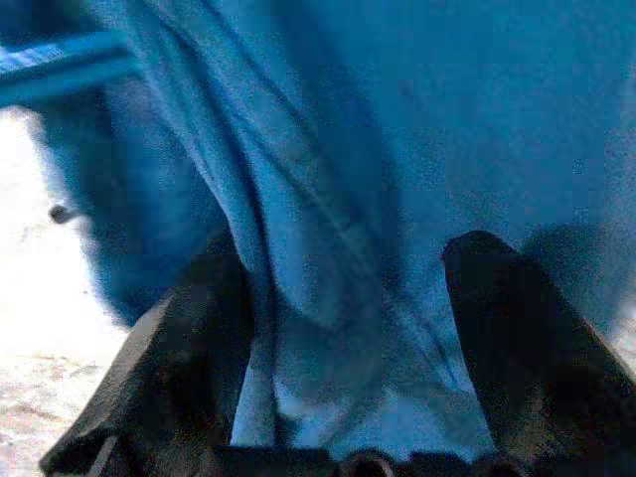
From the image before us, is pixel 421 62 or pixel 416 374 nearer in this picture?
pixel 421 62

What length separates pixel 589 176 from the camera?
0.294 feet

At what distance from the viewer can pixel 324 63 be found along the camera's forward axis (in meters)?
0.08

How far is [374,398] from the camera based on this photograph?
116 mm

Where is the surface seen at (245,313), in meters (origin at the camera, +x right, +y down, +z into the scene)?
(-0.014, 0.016, 0.080)

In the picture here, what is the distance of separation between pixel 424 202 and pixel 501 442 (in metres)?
0.05

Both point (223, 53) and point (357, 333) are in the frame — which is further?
point (357, 333)

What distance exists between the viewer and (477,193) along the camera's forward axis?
0.10 metres

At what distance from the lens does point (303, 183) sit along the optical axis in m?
0.08

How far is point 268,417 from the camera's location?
9.8cm

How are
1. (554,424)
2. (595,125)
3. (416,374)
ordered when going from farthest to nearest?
(416,374) > (595,125) > (554,424)

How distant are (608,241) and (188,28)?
0.328 ft

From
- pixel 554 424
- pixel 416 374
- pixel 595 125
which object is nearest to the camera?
pixel 554 424

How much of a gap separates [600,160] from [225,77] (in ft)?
0.26

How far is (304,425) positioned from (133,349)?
0.200 feet

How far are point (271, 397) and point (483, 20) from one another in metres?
0.09

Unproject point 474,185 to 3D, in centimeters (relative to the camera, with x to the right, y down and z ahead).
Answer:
(3.6, -1.1, 9.4)

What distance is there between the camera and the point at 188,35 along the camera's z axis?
65 millimetres

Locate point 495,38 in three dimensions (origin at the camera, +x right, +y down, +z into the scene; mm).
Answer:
(34, -38, 78)

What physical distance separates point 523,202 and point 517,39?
3.7 cm

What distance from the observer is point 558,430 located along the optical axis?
6.1cm

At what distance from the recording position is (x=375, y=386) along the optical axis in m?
0.11
